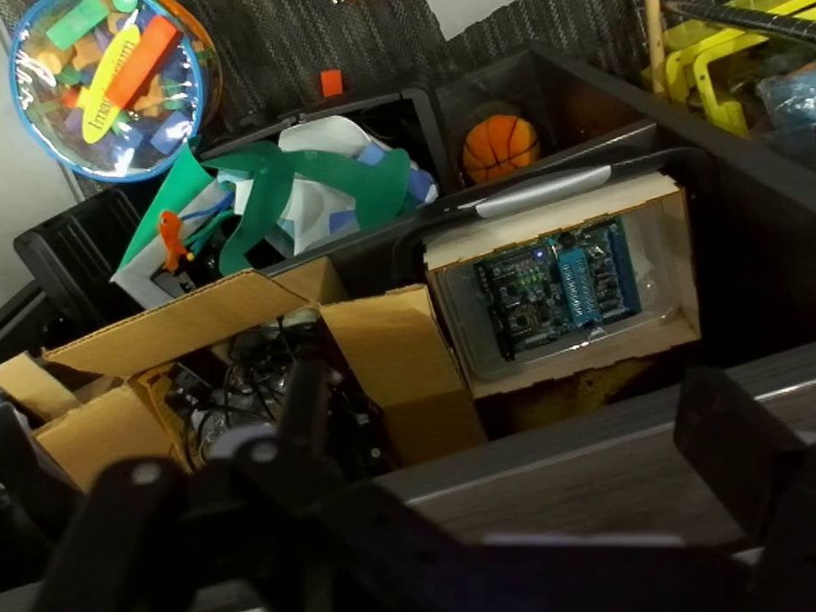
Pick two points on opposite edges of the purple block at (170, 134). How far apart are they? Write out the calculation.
Real size ~ 7.3 cm
Opposite edges: (157, 148), (188, 117)
Size in pixels = sqrt((188 - 157)**2 + (148 - 117)**2) = 44 px
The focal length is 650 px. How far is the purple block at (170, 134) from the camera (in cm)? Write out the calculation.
Depth = focal length * real size / size in pixels = 650 * 7.3 / 44 = 107.8 cm
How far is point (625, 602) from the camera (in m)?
0.084
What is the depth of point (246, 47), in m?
1.219
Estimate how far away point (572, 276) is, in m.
0.533
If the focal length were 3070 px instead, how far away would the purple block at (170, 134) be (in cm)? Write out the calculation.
Depth = focal length * real size / size in pixels = 3070 * 7.3 / 44 = 509.3 cm
